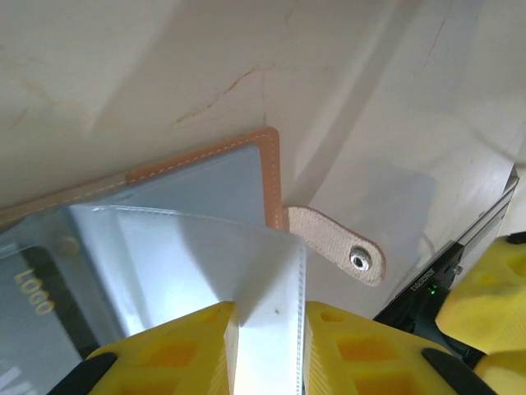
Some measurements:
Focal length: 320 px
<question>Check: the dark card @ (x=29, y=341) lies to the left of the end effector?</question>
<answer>yes</answer>
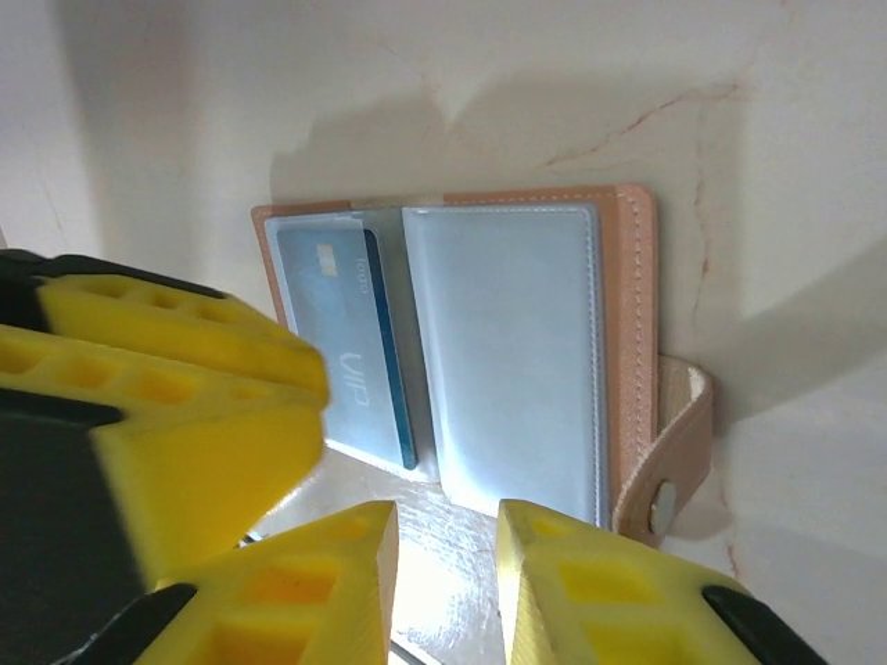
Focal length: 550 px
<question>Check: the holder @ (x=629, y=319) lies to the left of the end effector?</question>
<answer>no</answer>
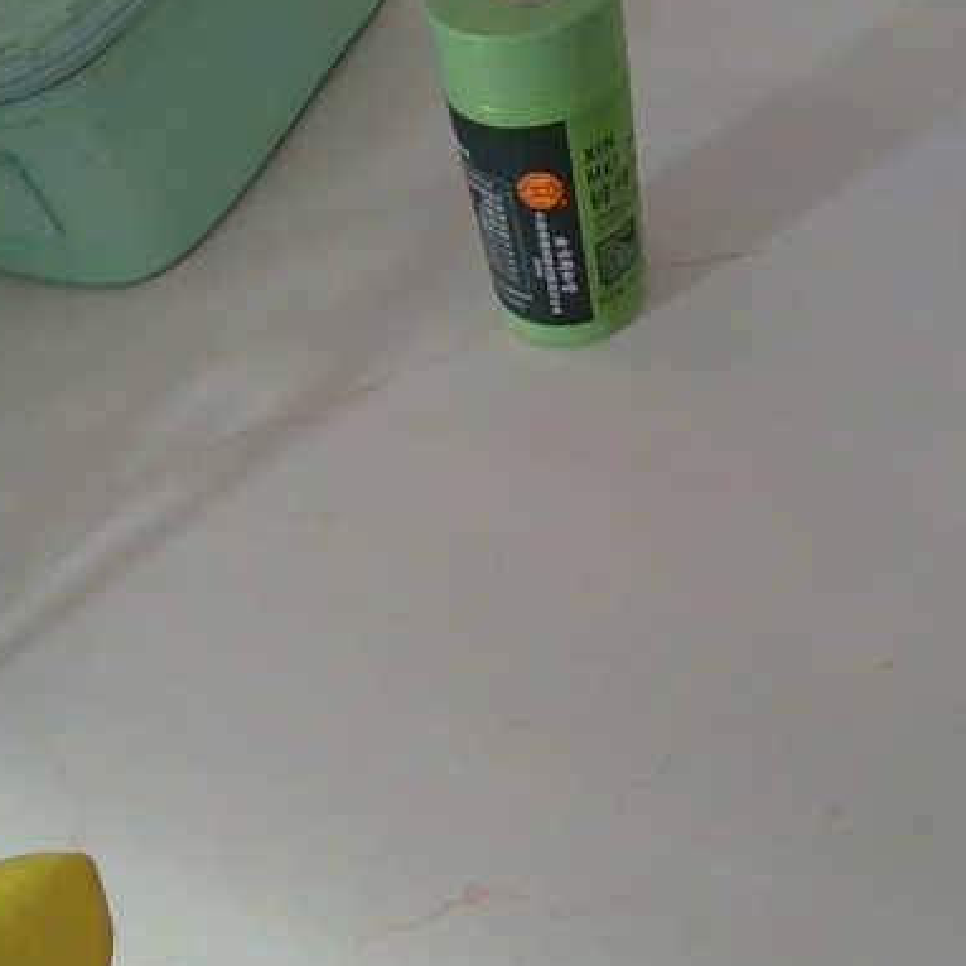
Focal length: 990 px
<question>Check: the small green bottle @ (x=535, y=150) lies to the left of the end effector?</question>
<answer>yes</answer>
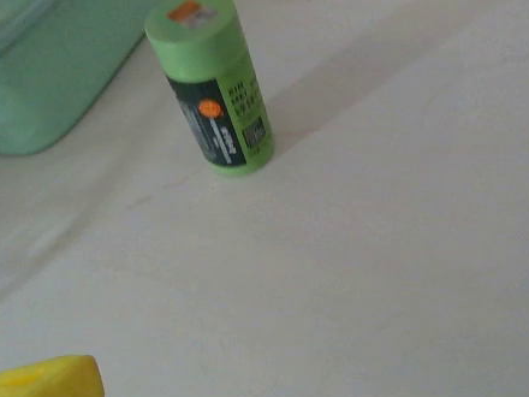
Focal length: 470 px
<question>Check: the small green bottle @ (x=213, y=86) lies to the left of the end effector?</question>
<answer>yes</answer>
